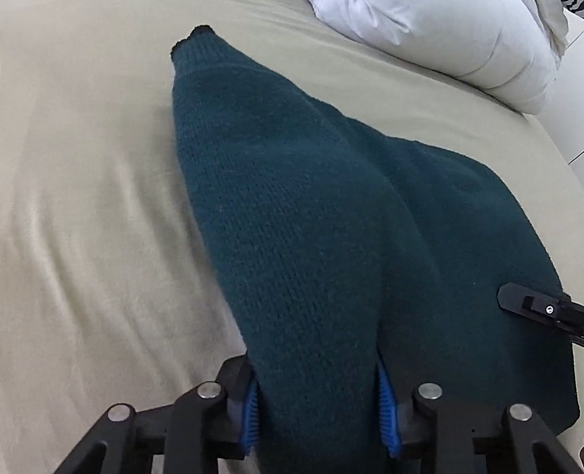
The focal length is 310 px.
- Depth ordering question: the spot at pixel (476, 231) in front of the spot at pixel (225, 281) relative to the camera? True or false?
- false
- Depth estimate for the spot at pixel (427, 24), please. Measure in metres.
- 0.293 metres or so.
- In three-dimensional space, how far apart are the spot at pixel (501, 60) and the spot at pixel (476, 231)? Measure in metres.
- 0.386 metres or so.
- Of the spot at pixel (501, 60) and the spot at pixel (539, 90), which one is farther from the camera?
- Looks like the spot at pixel (539, 90).
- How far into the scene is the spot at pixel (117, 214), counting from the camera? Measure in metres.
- 0.134 metres from the camera.
